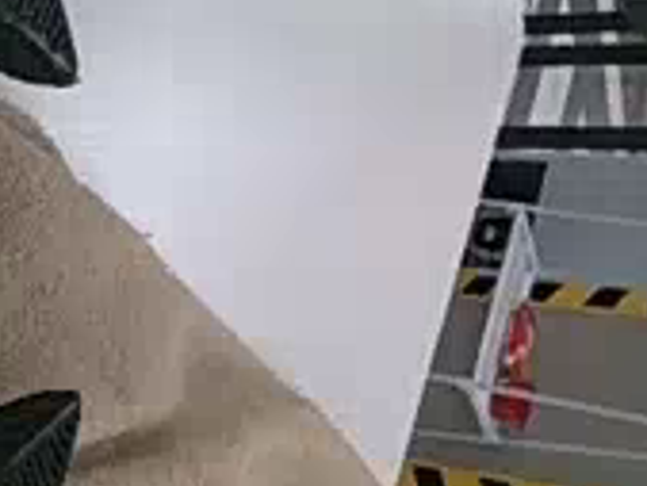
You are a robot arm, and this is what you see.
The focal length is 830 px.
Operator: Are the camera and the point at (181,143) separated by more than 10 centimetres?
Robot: Yes.
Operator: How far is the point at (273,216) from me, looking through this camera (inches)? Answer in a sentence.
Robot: In this image, the depth of the point at (273,216) is roughly 16.2 inches.
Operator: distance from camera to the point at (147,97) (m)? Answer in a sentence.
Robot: Measured from the camera, the point at (147,97) is 0.325 metres away.
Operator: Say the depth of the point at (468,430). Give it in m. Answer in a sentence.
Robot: The z-distance from the camera to the point at (468,430) is 2.181 metres.
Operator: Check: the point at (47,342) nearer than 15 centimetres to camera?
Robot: No.
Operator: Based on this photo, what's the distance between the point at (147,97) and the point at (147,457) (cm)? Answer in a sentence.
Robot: The point at (147,97) and the point at (147,457) sit about 13.8 centimetres from each other.
